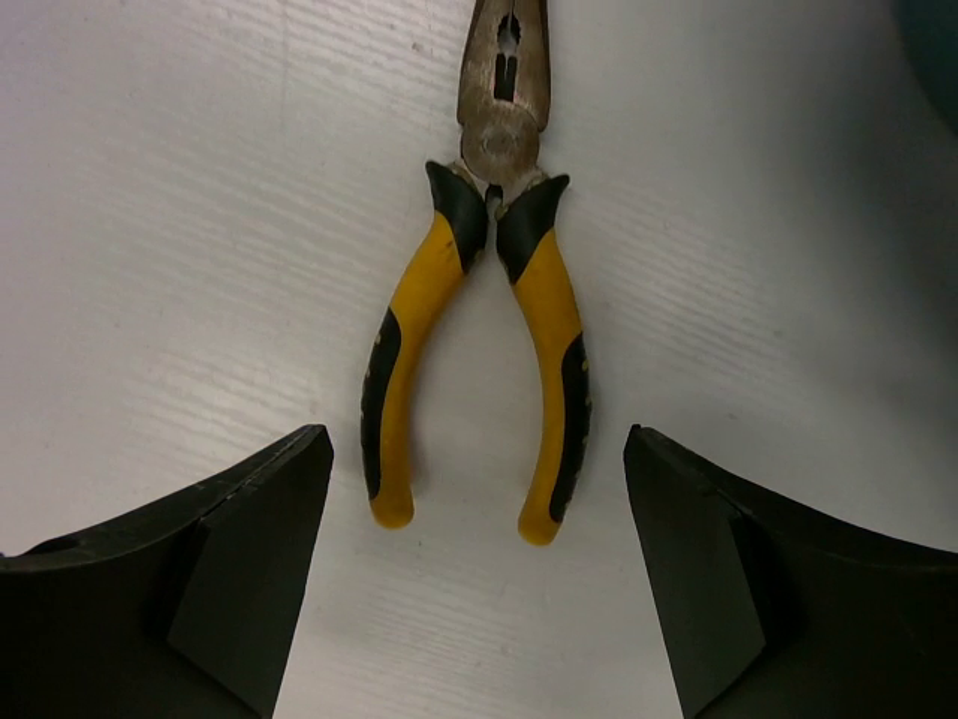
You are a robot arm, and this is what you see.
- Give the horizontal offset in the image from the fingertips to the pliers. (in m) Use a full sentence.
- In the left-right direction, the pliers is displaced from the claw by 0.005 m to the right.
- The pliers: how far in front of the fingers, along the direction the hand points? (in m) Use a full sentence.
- Depth-wise, along the approach, the pliers lies in front of the fingers by 0.039 m.
